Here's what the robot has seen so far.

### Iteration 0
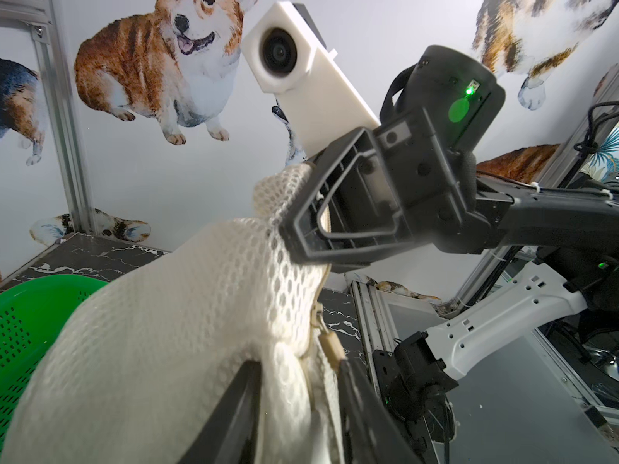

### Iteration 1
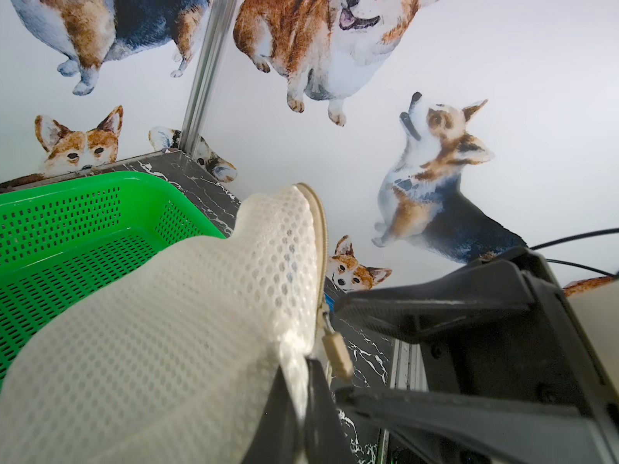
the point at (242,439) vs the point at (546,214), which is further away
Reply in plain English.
Given the point at (242,439) and the point at (546,214), the farther one from the lens is the point at (546,214).

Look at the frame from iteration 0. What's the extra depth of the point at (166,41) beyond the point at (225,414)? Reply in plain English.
The extra depth of the point at (166,41) over the point at (225,414) is 40.5 cm.

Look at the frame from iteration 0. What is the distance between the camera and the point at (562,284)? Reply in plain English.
The point at (562,284) is at a depth of 34.4 cm.

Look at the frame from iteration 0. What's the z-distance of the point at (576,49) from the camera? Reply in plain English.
The point at (576,49) lies at roughly 46.4 cm from the camera.

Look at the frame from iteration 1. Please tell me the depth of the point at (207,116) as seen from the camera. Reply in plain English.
The camera's distance to the point at (207,116) comes out to 66.7 cm.

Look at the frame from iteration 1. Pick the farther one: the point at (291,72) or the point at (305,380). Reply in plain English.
Of the point at (291,72) and the point at (305,380), the camera is farther from the point at (291,72).

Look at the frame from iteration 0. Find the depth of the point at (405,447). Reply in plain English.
The z-distance from the camera to the point at (405,447) is 6.0 cm.

